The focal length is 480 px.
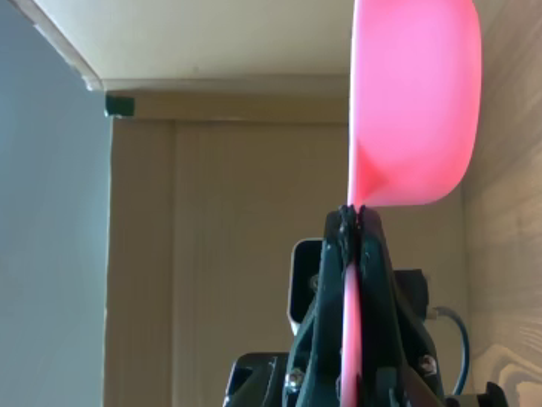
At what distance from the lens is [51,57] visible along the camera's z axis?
8.792ft

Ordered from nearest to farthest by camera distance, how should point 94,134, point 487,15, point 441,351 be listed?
point 487,15
point 441,351
point 94,134

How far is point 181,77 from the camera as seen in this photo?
1.055 m

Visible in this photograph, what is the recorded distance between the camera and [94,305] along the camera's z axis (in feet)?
8.150

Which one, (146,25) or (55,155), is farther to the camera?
(55,155)

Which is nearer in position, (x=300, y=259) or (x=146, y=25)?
(x=300, y=259)

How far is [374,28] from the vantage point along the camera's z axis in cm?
12.4

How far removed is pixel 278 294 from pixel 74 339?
72.18 inches

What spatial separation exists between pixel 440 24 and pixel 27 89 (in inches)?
114.30

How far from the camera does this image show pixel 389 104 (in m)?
0.123

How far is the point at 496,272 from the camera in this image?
0.781 meters

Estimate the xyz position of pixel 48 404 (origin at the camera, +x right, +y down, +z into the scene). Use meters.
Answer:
(-1.054, 0.968, 2.448)

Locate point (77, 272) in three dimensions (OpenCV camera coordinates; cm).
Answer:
(-93.6, 34.2, 251.5)

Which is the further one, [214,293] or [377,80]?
[214,293]

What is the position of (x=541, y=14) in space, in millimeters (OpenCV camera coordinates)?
(374, -263, 622)

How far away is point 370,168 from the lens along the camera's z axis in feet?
0.416

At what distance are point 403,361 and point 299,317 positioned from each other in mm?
97

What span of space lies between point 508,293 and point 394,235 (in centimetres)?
28.4

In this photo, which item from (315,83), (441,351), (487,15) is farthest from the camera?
(315,83)

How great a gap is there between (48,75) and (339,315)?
289.3 centimetres

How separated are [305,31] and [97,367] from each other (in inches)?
83.86

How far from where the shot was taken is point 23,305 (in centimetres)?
252.8

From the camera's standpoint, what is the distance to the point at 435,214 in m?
0.965
